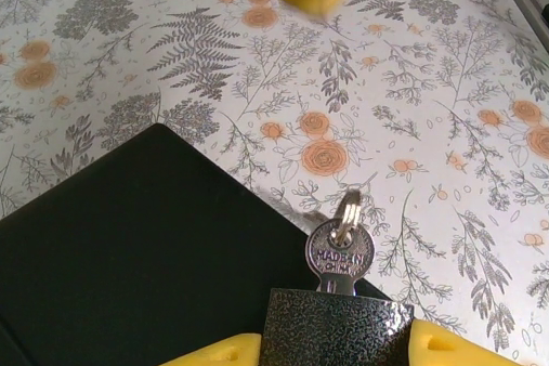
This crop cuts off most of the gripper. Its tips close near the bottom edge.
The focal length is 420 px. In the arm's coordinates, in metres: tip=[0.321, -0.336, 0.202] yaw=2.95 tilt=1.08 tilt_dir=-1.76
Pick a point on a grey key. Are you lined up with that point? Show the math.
Grey key: at (339, 253)
Spot straight below the gripper: (328, 351)
Gap right in the image: about 0.003 m
Gap up in the image: about 0.020 m
Image right, in the arm's axes = (cos(yaw), sin(yaw)) = (cos(2.95), sin(2.95)) = (-0.982, 0.190)
Image up, in the arm's axes = (-sin(yaw), cos(yaw)) = (-0.190, -0.982)
Move = gap right * image right + gap up * image up = 0.003 * (-0.982, 0.190) + 0.020 * (-0.190, -0.982) = (-0.007, -0.019) m
Target = tip + move = (0.321, -0.336) + (-0.007, -0.019) = (0.314, -0.355) m
Length of the move = sqrt((-0.007)^2 + (-0.019)^2) = 0.02025 m
Lined up (within 0.02 m)? 0.02025 >= 0.02, so no
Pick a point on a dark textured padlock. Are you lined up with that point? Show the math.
Dark textured padlock: at (335, 364)
Spot straight below the gripper: (328, 351)
Gap right in the image: about 0.002 m
Gap up in the image: about -0.006 m
Image right, in the arm's axes = (cos(yaw), sin(yaw)) = (cos(2.95), sin(2.95)) = (-0.982, 0.190)
Image up, in the arm's axes = (-sin(yaw), cos(yaw)) = (-0.190, -0.982)
Move = gap right * image right + gap up * image up = 0.002 * (-0.982, 0.190) + (-0.006) * (-0.190, -0.982) = (-0.001, 0.006) m
Target = tip + move = (0.321, -0.336) + (-0.001, 0.006) = (0.320, -0.330) m
Length of the move = sqrt((-0.001)^2 + 0.006^2) = 0.006 m
Lined up (within 0.02 m)? 0.006 < 0.02, so yes
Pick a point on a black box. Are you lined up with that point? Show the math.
Black box: at (112, 260)
Spot straight below the gripper: (328, 351)
Gap right in the image: about -0.059 m
Gap up in the image: about 0.027 m
Image right, in the arm's axes = (cos(yaw), sin(yaw)) = (cos(2.95), sin(2.95)) = (-0.982, 0.190)
Image up, in the arm's axes = (-sin(yaw), cos(yaw)) = (-0.190, -0.982)
Move = gap right * image right + gap up * image up = -0.059 * (-0.982, 0.190) + 0.027 * (-0.190, -0.982) = (0.053, -0.038) m
Target = tip + move = (0.321, -0.336) + (0.053, -0.038) = (0.374, -0.374) m
Length of the move = sqrt(0.053^2 + (-0.038)^2) = 0.065 m
Lined up (within 0.02 m)? 0.065 >= 0.02, so no
